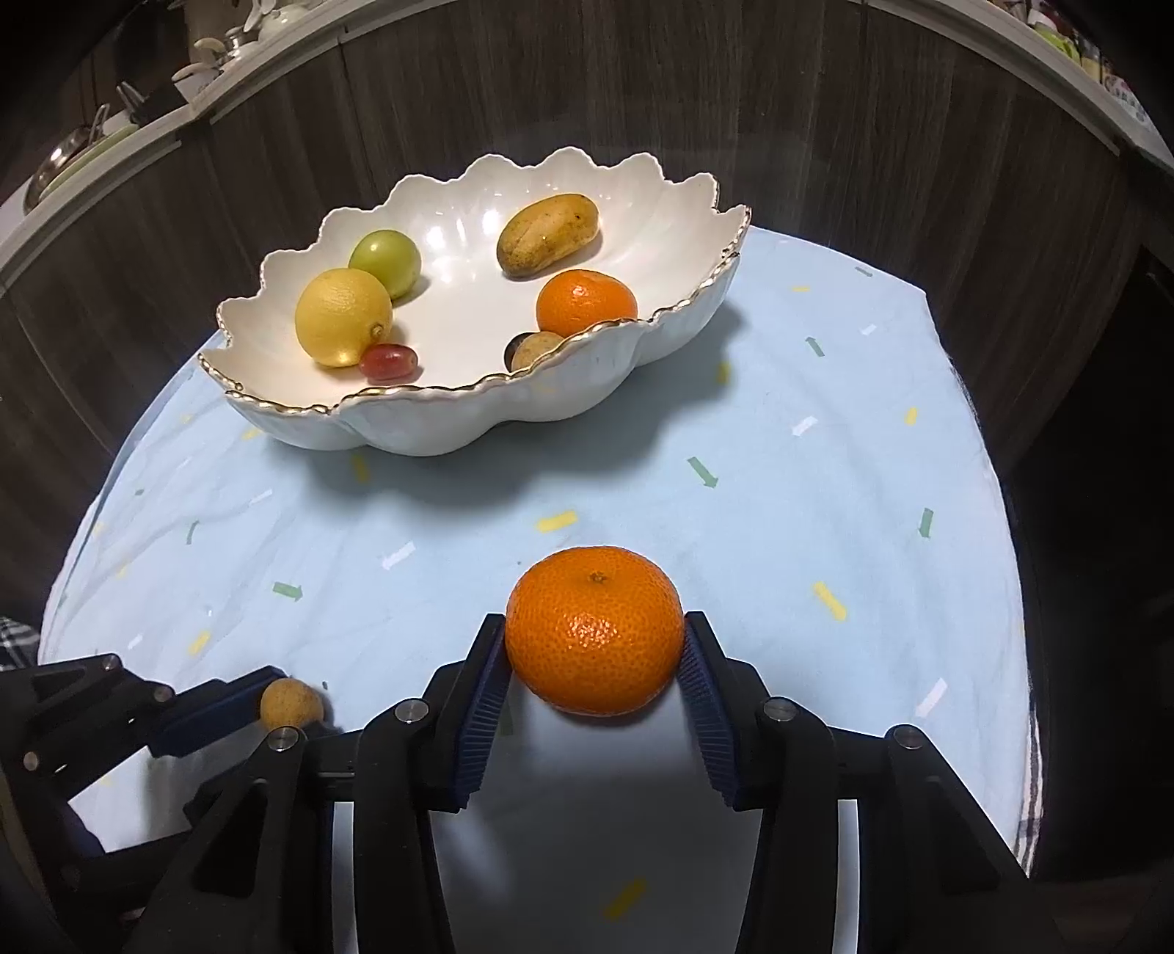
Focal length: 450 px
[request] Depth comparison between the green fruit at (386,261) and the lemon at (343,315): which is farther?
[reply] the green fruit
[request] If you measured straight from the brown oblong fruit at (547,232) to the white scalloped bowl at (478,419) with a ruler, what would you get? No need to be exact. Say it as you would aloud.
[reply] seventeen centimetres
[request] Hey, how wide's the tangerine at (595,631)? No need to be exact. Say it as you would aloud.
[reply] four centimetres
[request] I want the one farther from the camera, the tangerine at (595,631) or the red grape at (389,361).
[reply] the red grape
